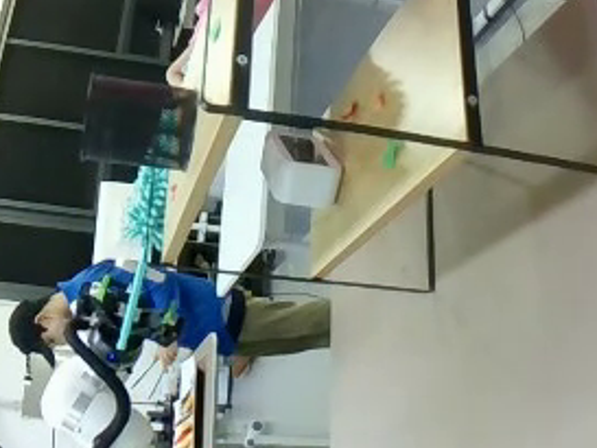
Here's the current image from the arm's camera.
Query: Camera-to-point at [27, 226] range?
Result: 5.559 m
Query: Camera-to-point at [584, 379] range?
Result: 0.642 m
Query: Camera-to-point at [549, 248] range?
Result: 0.722 m
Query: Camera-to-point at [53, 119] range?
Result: 5.740 m
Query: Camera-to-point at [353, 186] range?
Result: 0.806 m
